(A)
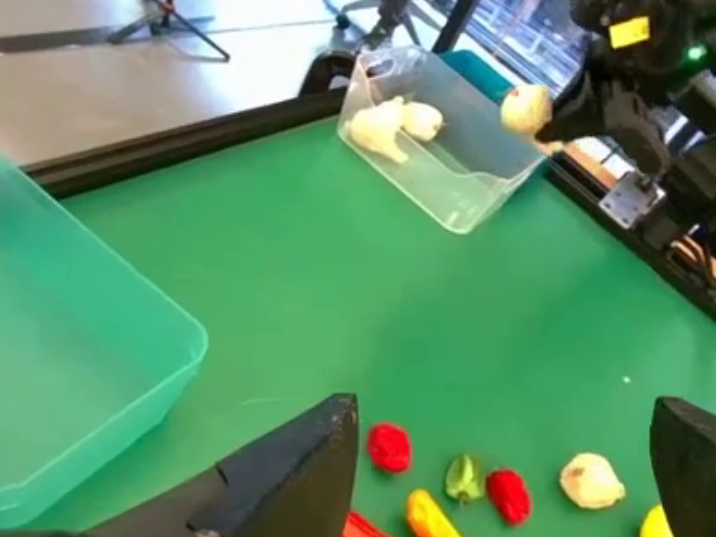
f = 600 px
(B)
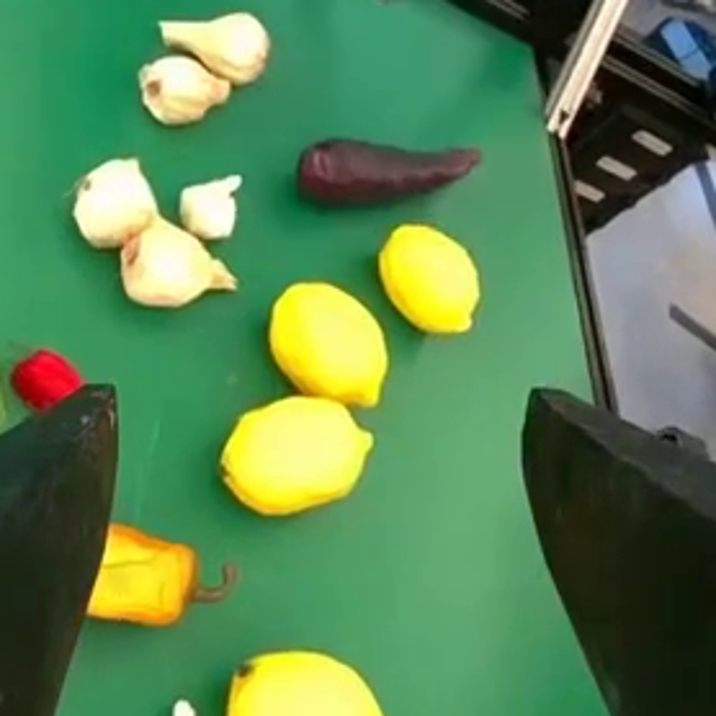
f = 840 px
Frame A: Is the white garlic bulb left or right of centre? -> Right
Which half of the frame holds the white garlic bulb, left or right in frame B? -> Left
